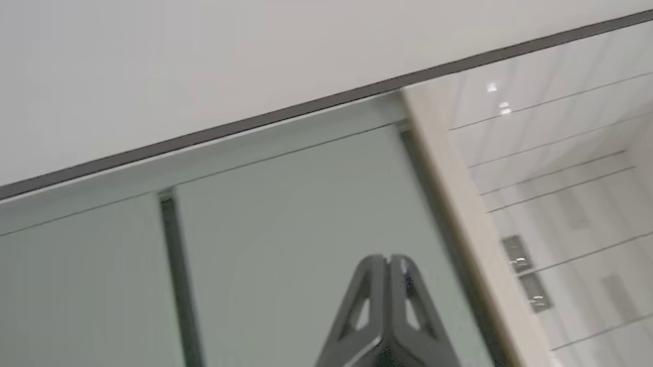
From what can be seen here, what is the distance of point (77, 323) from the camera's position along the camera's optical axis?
26.65 inches

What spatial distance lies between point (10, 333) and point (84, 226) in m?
0.166

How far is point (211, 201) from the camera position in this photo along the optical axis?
0.743 m

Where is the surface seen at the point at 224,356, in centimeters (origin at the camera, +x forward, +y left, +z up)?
(63.1, 12.8, -22.1)

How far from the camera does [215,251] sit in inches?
27.73

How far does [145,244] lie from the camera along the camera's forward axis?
725 millimetres

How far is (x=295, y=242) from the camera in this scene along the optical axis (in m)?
0.698

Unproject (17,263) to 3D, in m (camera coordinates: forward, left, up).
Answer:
(0.730, 0.434, -0.114)

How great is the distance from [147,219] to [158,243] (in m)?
0.043

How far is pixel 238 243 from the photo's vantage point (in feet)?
2.318

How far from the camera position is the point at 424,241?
2.205 ft

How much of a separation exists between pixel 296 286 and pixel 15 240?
1.373 ft

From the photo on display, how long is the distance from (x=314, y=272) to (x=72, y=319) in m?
0.323

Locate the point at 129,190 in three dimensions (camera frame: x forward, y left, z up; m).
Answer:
(0.768, 0.293, -0.012)

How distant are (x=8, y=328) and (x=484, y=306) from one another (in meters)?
0.631

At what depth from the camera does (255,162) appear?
772 millimetres

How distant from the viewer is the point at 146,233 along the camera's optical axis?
2.410 ft
